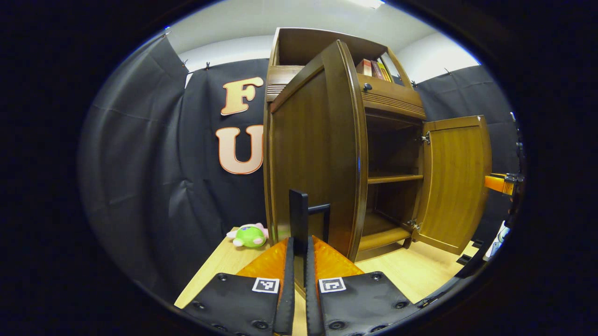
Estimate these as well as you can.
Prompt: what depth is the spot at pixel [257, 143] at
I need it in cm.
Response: about 85.5 cm

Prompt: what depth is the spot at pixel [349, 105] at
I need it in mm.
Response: about 117 mm

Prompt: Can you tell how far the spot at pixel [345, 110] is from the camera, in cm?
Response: about 12.2 cm

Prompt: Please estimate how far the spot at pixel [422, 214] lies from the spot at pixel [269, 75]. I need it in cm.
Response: about 76.3 cm

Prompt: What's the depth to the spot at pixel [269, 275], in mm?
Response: about 69 mm

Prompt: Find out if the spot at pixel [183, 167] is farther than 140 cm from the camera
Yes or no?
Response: no

